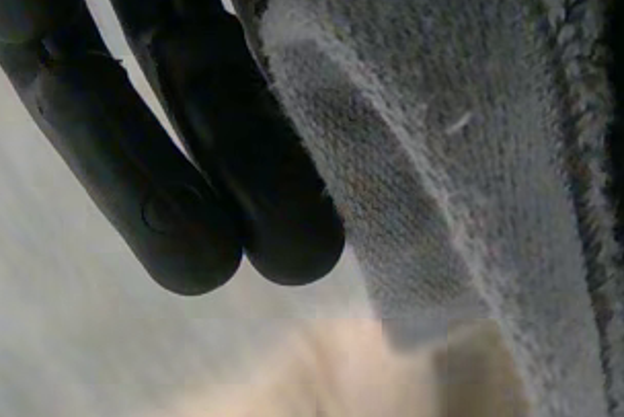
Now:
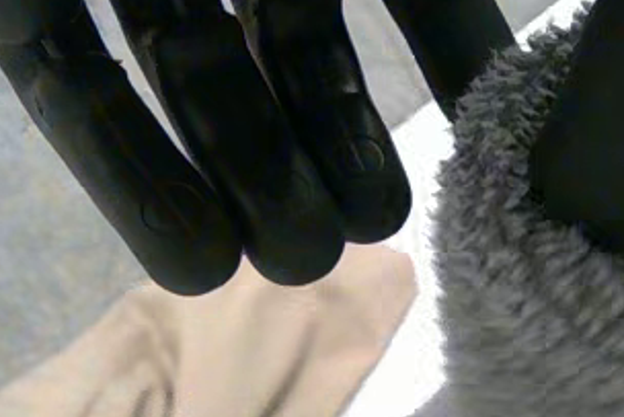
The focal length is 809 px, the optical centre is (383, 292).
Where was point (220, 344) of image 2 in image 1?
[374, 379]
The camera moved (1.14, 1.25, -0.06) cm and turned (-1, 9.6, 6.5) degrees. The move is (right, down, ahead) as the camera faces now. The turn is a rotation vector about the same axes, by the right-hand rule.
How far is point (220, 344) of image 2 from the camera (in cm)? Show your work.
Same point in image 1: (374, 379)
Lens distortion: small
With the camera's turn undone = (374, 379) rotated by (1, -9.6, -6.5) degrees = (247, 374)
Disparity in y = 374 − 344 = 30 px
Pixels from centre = 374 − 292 = 82 px
Depth = (focal length × move down − pixels from centre × move ahead) / disparity = (809 × 1.25 − 82 × (-0.06)) / 30 = (1011.25 − (-4.92)) / 30 = 1016.17 / 30 = 33.9 cm
